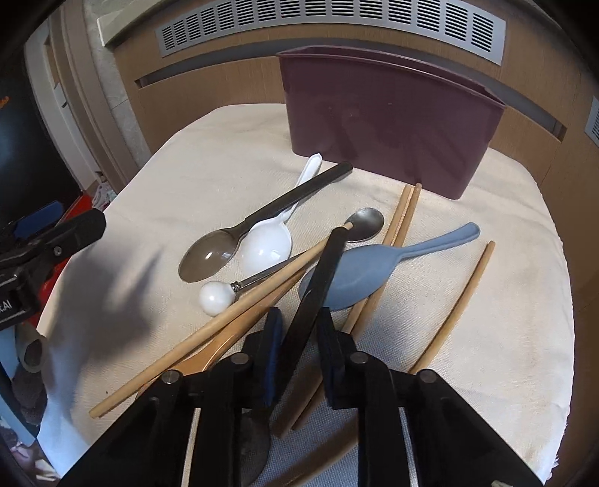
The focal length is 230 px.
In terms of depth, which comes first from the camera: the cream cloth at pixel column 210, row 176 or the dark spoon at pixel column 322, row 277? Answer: dark spoon
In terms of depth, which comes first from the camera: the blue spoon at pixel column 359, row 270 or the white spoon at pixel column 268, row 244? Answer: blue spoon
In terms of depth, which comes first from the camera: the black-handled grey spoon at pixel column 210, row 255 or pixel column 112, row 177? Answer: black-handled grey spoon at pixel column 210, row 255
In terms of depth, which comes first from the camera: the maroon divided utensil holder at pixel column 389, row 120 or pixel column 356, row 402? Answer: pixel column 356, row 402
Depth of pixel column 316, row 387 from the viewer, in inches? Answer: 4.1
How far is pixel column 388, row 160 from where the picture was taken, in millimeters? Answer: 176
